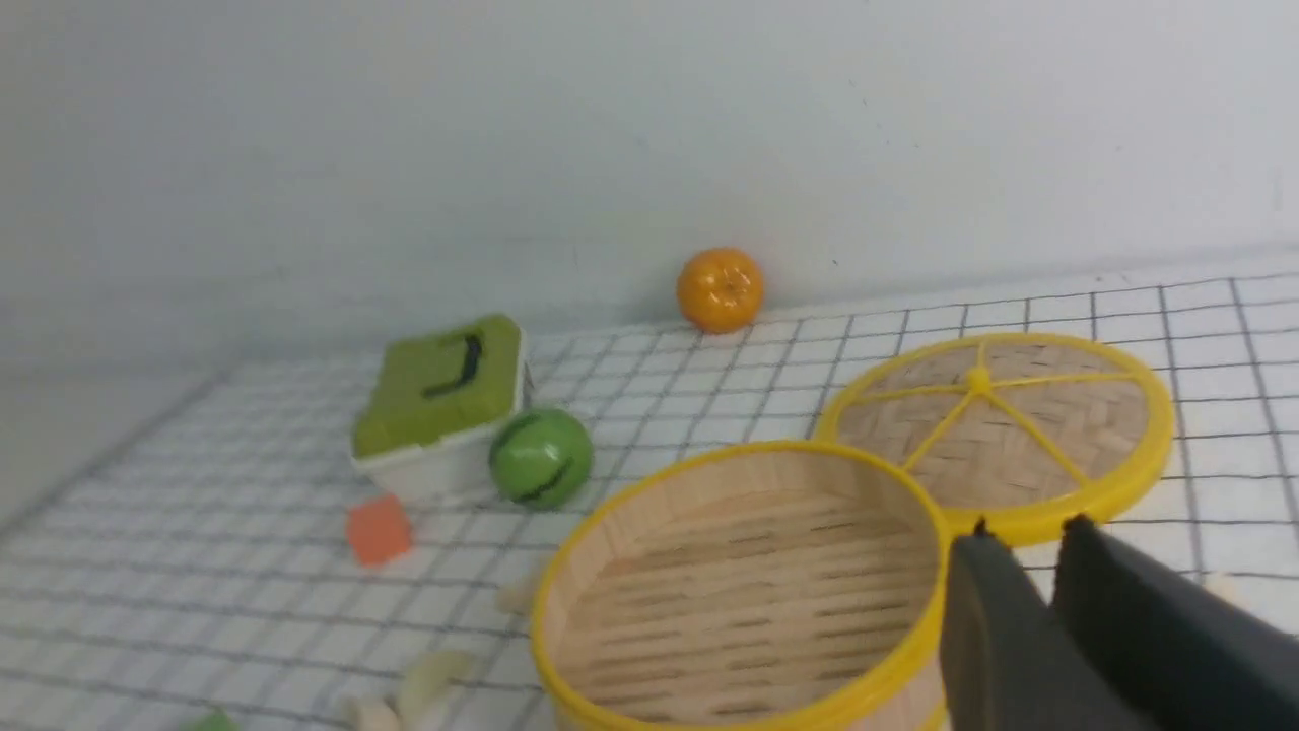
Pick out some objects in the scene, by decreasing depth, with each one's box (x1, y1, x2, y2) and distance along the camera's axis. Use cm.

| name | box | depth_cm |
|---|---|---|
| orange ball | [677, 248, 764, 334] | 83.0 |
| green block | [352, 314, 524, 459] | 73.9 |
| green and white box | [352, 314, 532, 504] | 71.2 |
| orange block | [347, 494, 412, 567] | 67.6 |
| green ball | [489, 408, 594, 509] | 65.4 |
| beige piece | [495, 566, 544, 616] | 60.7 |
| beige piece | [837, 342, 1150, 510] | 56.6 |
| round wooden lid | [816, 333, 1174, 545] | 56.5 |
| beige piece | [396, 650, 476, 730] | 56.3 |
| round wooden bowl | [532, 442, 949, 731] | 51.6 |
| beige piece | [1204, 573, 1239, 606] | 46.8 |

